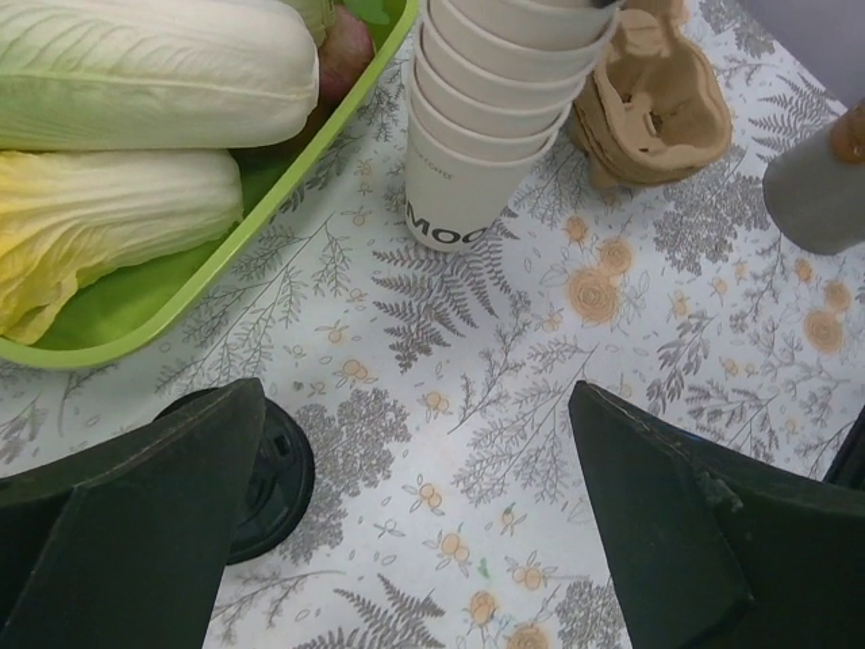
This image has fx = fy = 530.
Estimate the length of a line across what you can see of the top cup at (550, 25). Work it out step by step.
Physical span ≈ 5.1 cm
Edges: (474, 22), (603, 28)
Span in pixels = sqrt((603 - 474)^2 + (28 - 22)^2) = 129 px
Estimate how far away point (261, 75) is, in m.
0.251
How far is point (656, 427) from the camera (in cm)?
10.6
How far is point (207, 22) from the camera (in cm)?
23.6
